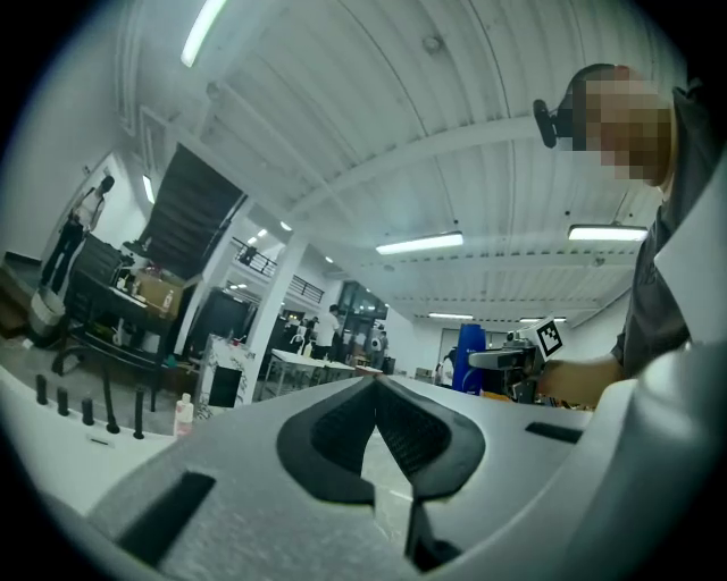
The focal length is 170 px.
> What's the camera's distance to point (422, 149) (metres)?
1.180
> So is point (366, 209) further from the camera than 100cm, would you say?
yep
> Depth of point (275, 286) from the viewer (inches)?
85.0
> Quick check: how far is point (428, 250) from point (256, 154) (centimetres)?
278.0
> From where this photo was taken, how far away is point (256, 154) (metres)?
1.550
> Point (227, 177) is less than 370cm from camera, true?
yep
